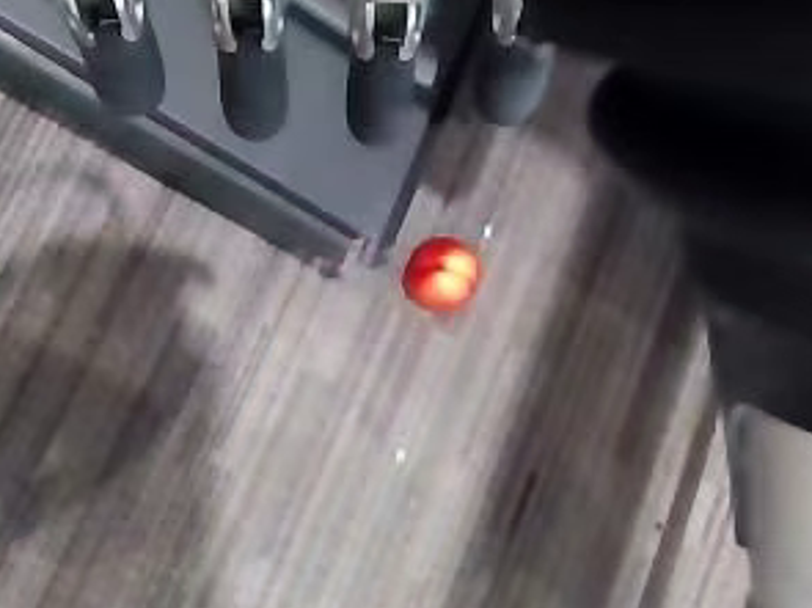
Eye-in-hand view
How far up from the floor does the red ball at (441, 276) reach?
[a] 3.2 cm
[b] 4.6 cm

[b]

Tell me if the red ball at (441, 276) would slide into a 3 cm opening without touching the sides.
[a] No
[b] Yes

[a]

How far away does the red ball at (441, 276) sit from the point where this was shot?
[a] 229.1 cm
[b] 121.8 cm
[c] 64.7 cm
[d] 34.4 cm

[c]

